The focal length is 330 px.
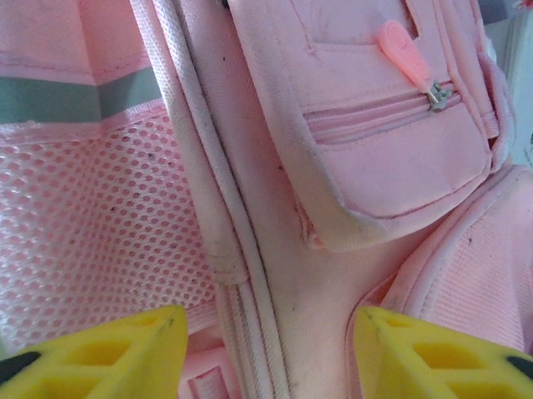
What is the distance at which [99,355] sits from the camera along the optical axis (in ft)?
0.234

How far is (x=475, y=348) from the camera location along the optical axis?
66 millimetres

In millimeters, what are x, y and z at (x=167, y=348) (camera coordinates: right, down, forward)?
(-24, 36, 78)

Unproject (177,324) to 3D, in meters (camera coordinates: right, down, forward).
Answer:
(-0.023, 0.033, 0.085)

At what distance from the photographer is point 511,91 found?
0.342 metres

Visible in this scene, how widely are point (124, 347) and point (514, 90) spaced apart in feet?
1.423

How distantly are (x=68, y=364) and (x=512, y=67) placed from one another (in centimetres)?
44.8

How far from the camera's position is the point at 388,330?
74mm

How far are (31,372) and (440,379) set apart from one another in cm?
7.2

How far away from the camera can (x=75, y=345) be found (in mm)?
68

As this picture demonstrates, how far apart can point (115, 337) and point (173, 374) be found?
0.020 metres

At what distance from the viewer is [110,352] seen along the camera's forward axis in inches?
2.80

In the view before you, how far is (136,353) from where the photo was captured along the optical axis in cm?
6.5

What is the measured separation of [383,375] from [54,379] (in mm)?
65

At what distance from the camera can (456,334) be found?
2.81 inches

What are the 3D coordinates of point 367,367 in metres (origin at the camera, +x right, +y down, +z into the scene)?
(0.025, 0.043, 0.082)

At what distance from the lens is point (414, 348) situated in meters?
0.068
